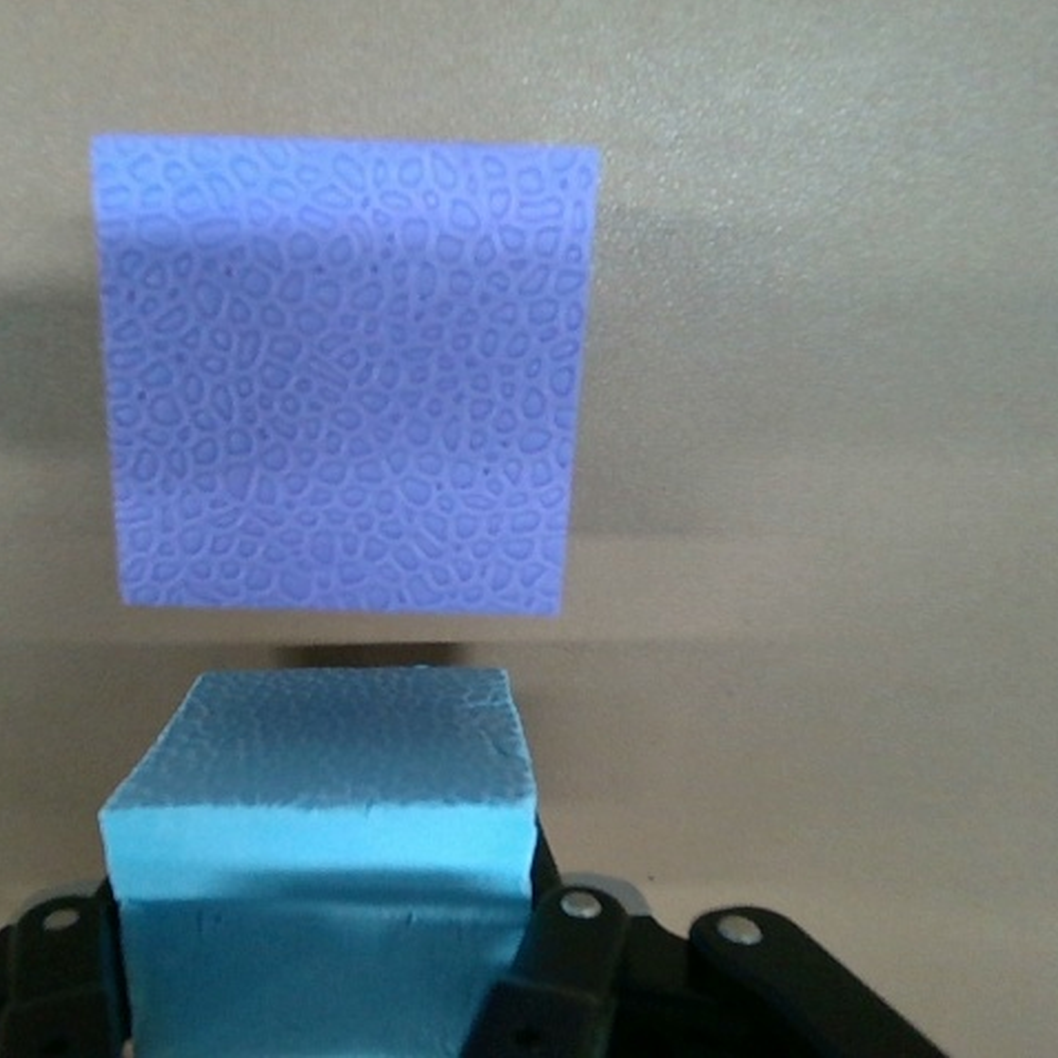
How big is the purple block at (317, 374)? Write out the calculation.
Real span ≈ 5.9 cm
Endpoints: (108, 369), (578, 381)
Apparent span = √((578 − 108)² + (381 − 369)²) = 470 px
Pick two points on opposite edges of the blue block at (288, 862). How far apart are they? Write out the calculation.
Real span ≈ 5.5 cm
Endpoints: (109, 862), (531, 862)
Apparent span = 531 − 109 = 422 px
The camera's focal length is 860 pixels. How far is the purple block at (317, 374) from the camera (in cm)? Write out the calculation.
Depth = focal length × real span / apparent span = 860 × 5.9 / 470 = 10.8 cm
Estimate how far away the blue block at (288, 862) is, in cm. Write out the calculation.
Depth = focal length × real span / apparent span = 860 × 5.5 / 422 = 11.2 cm
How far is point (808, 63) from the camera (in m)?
0.148
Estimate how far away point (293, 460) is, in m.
0.110
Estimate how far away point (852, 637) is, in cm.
18.0
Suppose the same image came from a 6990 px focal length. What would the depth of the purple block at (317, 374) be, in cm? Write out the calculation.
Depth = focal length × real span / apparent span = 6990 × 5.9 / 470 = 87.7 cm
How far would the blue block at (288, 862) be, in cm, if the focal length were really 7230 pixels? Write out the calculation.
Depth = focal length × real span / apparent span = 7230 × 5.5 / 422 = 94.2 cm
